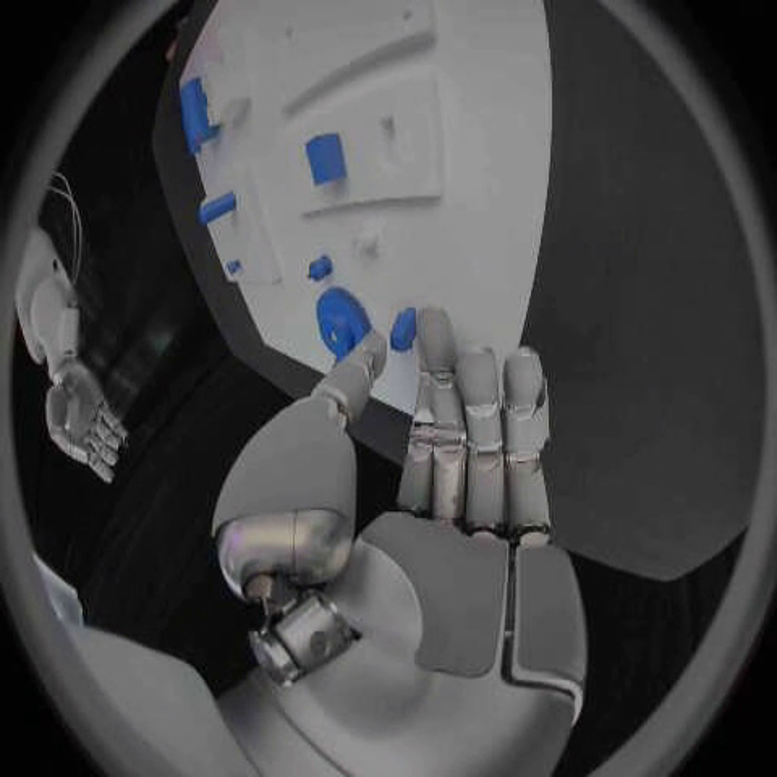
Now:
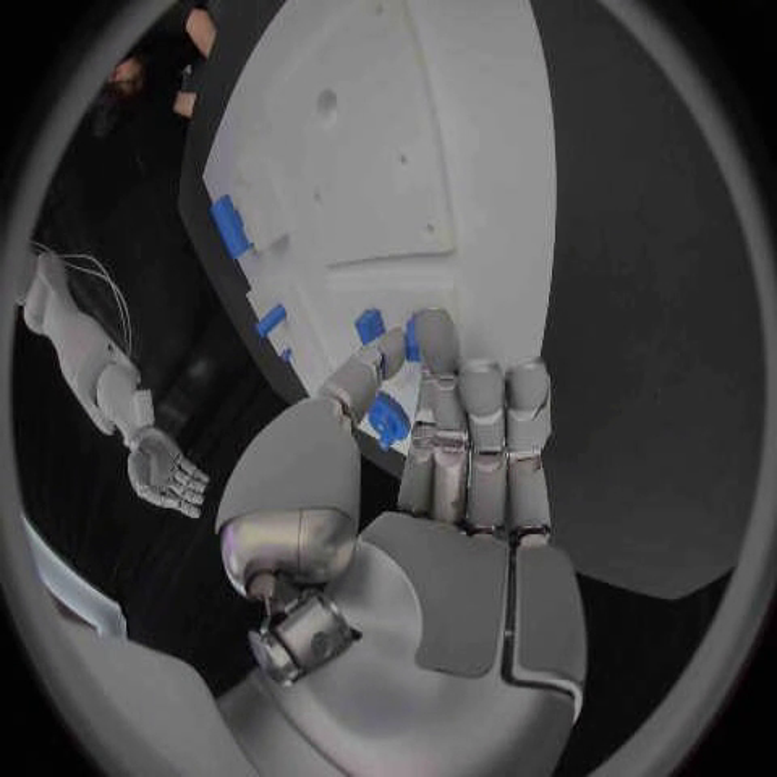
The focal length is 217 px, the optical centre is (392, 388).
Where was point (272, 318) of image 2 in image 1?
[219, 205]
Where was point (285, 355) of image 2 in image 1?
[232, 269]
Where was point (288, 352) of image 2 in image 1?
[236, 264]
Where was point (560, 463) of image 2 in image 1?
[573, 366]
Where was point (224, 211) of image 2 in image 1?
[192, 95]
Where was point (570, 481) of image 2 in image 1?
[583, 398]
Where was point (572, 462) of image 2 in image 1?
[588, 361]
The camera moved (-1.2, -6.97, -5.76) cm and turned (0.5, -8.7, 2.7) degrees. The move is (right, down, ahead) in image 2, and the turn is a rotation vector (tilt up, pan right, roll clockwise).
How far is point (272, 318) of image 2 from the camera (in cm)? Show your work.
Match in image 1: (219, 205)
Lens distortion: too large to triangulate
Estimated depth ≈ 22.4 cm
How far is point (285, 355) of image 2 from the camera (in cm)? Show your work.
Match in image 1: (232, 269)
Lens distortion: too large to triangulate
Estimated depth ≈ 29.5 cm
